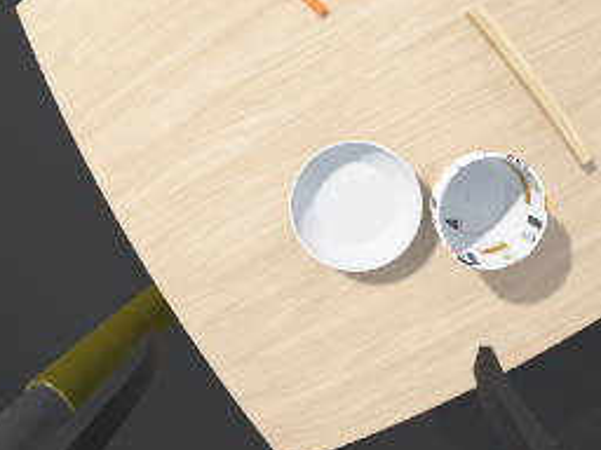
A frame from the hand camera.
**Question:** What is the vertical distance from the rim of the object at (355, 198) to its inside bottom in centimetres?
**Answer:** 2.3

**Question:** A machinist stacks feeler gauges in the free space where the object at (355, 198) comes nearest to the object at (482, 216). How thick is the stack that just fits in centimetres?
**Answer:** 0.8

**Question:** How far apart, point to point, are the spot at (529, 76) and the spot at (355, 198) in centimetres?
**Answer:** 20.1

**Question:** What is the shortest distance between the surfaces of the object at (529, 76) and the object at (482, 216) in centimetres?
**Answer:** 6.6

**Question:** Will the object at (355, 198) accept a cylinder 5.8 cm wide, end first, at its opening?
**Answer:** Yes.

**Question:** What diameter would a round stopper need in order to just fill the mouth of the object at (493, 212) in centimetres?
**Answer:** 8.9

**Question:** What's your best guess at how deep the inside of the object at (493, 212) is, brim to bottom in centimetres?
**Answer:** 8.0

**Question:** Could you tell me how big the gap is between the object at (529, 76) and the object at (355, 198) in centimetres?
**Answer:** 13.7

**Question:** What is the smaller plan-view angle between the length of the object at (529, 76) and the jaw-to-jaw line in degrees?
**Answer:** 48

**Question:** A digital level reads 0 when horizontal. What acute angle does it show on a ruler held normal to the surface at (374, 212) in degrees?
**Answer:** 90

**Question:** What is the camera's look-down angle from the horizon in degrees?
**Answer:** 75

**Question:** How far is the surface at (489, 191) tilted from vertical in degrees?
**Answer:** 89

